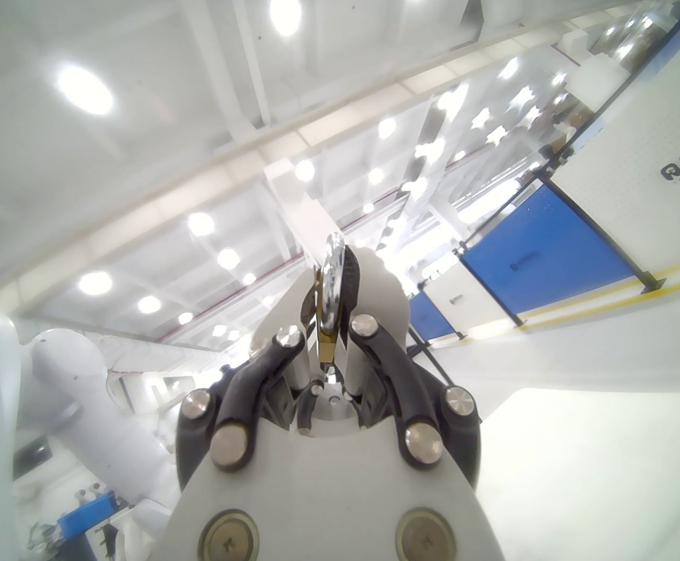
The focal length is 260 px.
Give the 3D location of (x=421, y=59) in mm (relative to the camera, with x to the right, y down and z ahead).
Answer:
(1134, -3070, 3345)

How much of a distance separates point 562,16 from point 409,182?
11.836 feet

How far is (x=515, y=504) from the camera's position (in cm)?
34.9

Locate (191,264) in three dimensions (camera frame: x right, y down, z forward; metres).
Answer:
(-2.382, -0.242, 3.987)

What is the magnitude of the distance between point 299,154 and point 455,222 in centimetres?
411.2

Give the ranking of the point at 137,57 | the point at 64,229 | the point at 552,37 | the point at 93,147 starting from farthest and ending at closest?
1. the point at 552,37
2. the point at 64,229
3. the point at 93,147
4. the point at 137,57

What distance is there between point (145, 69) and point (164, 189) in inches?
42.31

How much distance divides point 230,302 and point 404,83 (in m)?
4.956

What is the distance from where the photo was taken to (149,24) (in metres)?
1.720

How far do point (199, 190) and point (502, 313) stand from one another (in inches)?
147.65

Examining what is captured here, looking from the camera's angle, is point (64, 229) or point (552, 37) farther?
point (552, 37)

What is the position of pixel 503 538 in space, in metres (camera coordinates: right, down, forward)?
(0.209, 0.330, 0.312)

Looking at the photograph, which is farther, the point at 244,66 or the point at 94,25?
the point at 244,66

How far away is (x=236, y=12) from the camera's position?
6.347ft

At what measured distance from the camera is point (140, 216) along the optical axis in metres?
2.485

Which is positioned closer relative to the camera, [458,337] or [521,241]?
[521,241]

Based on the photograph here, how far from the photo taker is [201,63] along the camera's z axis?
2139 mm

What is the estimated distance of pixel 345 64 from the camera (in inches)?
113.31

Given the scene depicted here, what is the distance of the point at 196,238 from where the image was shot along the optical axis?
3602mm

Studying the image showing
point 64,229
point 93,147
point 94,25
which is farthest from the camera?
point 64,229

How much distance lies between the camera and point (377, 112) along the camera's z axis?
2880 millimetres

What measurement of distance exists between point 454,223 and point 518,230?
3.304 meters

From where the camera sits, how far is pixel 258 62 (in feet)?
7.841
